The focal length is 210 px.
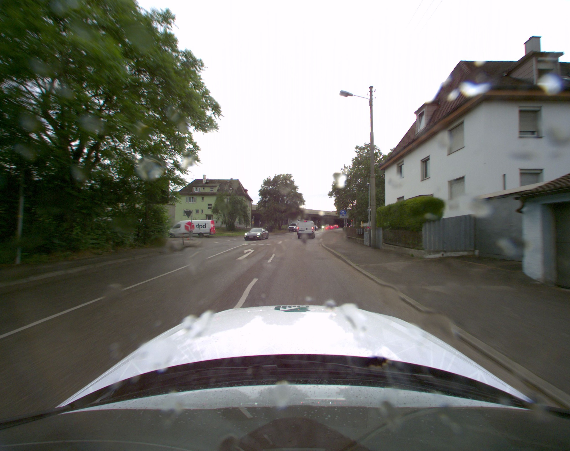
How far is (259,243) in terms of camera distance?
20363mm

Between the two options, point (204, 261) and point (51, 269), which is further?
point (204, 261)

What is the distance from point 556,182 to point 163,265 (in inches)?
511

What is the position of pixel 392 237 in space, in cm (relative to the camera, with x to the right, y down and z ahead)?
(550, 72, 1134)

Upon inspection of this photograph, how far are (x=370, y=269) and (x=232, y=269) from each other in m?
4.90

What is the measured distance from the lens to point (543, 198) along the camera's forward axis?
17.6 ft

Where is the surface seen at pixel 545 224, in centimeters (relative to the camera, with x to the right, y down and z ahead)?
(657, 0, 546)

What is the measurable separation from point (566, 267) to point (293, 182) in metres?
49.1

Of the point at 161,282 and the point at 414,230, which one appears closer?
the point at 161,282

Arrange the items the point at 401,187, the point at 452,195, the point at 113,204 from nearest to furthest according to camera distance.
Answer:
the point at 113,204, the point at 452,195, the point at 401,187

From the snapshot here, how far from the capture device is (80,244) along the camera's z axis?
903 centimetres

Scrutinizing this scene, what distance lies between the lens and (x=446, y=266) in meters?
7.15

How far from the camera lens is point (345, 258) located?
953 centimetres

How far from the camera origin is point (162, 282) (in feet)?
20.3

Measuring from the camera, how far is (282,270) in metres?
7.72

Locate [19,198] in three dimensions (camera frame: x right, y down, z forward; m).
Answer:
(-10.31, -0.97, 8.17)

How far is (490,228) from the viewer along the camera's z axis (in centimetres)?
779

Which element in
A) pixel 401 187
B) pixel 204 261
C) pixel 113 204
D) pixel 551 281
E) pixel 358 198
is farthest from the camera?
pixel 358 198

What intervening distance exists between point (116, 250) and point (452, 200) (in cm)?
1836

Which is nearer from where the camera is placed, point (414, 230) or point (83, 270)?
point (83, 270)

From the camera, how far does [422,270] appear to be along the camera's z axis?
6809mm

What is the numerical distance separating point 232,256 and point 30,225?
767 centimetres

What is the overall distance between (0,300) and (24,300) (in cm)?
69
